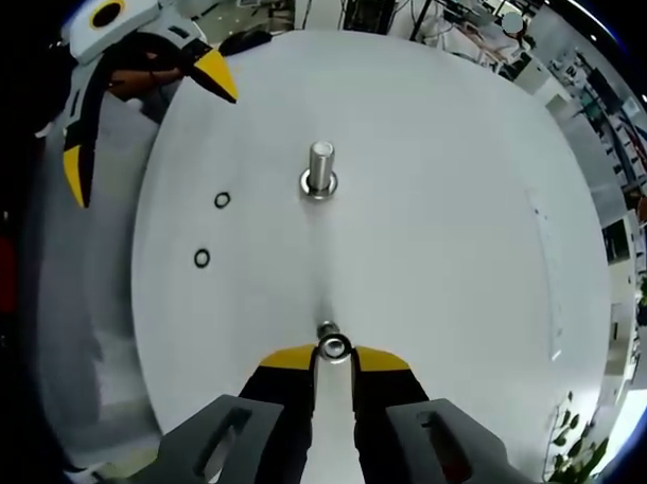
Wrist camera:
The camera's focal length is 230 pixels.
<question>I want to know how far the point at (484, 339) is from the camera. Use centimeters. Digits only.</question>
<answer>19.1</answer>
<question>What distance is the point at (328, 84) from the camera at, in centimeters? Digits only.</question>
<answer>27.2</answer>
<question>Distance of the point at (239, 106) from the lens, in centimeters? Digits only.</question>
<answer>25.1</answer>
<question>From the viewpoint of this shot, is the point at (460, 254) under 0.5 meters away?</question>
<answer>yes</answer>
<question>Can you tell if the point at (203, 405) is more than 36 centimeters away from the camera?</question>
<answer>no</answer>
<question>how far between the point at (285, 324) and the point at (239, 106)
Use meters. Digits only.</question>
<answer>0.279</answer>
